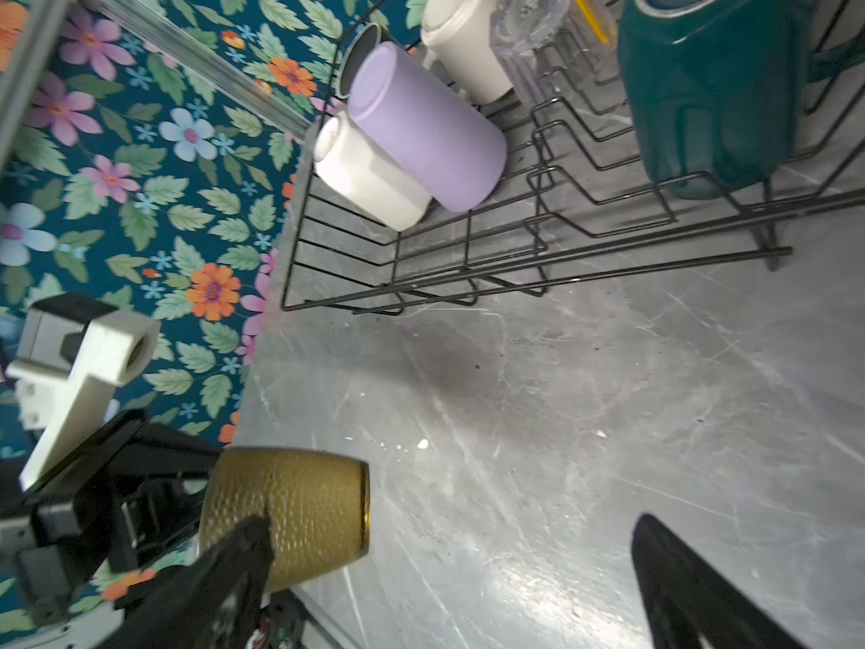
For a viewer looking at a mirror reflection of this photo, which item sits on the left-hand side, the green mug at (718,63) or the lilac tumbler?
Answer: The green mug
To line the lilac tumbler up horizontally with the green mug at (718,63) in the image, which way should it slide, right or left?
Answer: Right
